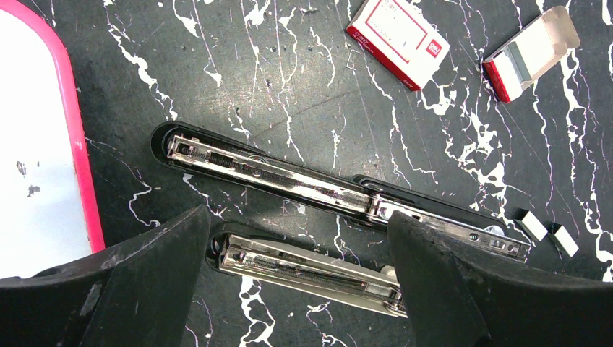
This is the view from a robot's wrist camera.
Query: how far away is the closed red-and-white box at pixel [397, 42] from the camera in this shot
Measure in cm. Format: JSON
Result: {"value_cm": 21.3}
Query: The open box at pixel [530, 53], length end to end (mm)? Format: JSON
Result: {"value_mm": 81}
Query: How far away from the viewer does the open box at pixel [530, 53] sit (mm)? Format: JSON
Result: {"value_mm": 246}
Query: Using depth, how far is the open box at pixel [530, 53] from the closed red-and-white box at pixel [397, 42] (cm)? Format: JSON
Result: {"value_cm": 12.1}
